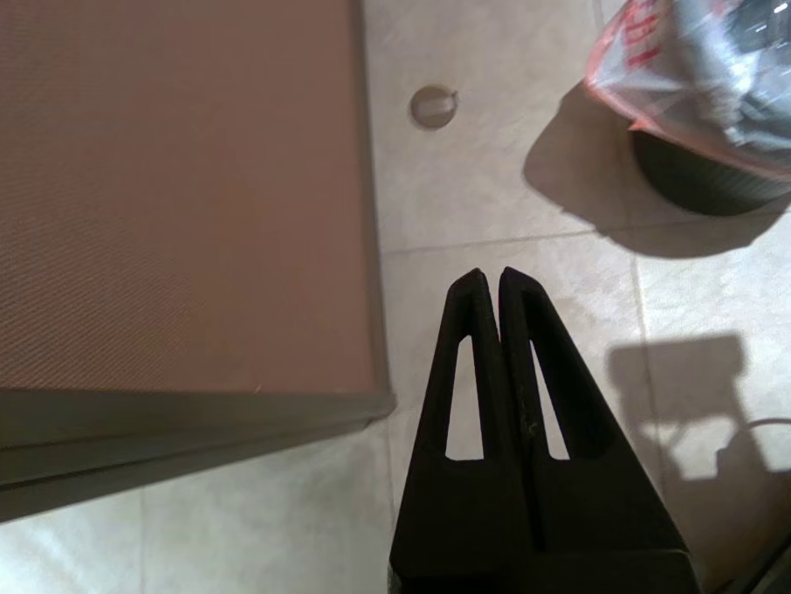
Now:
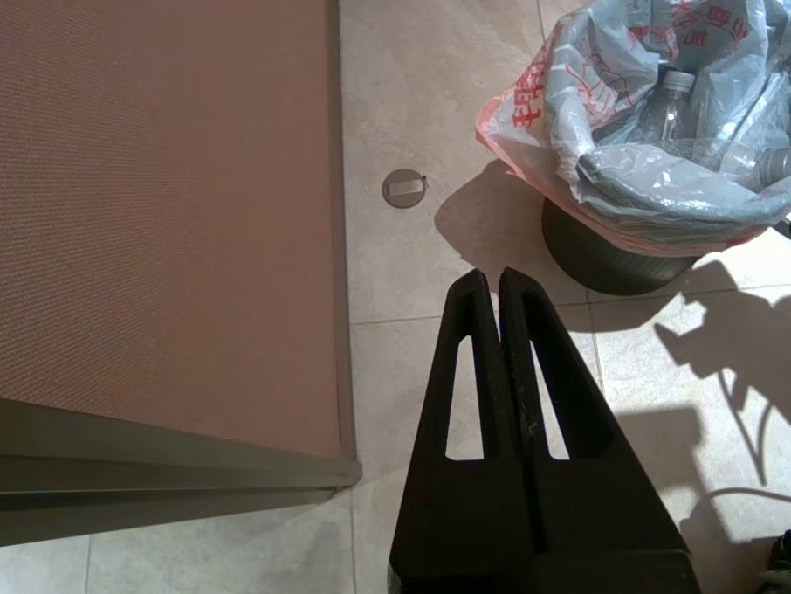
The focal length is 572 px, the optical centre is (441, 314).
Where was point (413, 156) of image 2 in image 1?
[442, 70]
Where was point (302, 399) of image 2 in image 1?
[334, 337]
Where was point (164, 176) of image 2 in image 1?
[171, 116]
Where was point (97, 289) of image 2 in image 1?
[106, 250]
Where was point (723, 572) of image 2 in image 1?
[758, 501]
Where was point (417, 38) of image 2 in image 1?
out of view
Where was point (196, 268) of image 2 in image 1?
[214, 214]
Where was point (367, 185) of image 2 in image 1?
[394, 106]
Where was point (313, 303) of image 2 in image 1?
[342, 236]
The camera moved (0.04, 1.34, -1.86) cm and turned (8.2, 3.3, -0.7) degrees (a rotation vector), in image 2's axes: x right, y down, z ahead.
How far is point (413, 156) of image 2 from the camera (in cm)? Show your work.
In image 1: (442, 70)
Lens distortion: small
With the camera's turn undone = (442, 70) rotated by (-8.2, -3.3, 0.7) degrees = (412, 161)
Disparity in y = 161 - 156 = 5 px, too small to triangulate
Estimated depth ≈ 79.7 cm
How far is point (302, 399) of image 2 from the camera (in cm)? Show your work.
In image 1: (334, 337)
Lens distortion: small
With the camera's turn undone = (334, 337) rotated by (-8.2, -3.3, 0.7) degrees = (297, 419)
Disparity in y = 419 - 399 = 20 px
Pixels from centre = 419 - 314 = 105 px
Depth = (focal length * move down - pixels from centre * move ahead) / disparity = (572 * 1.34 - 105 * (-1.86)) / 20 = (766.48 - (-195.3)) / 20 = 961.78 / 20 = 48.1 cm
